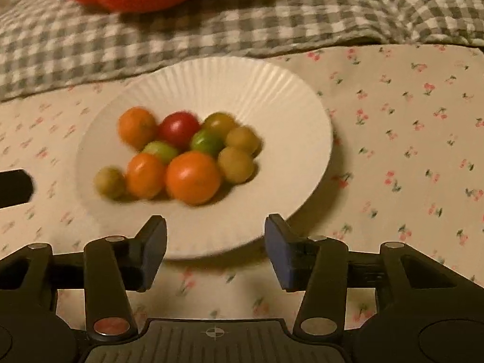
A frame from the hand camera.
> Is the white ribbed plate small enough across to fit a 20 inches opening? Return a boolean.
true
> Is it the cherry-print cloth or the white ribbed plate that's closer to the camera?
The cherry-print cloth, by the look of it.
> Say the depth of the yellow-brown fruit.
Looks like 10.1 inches.
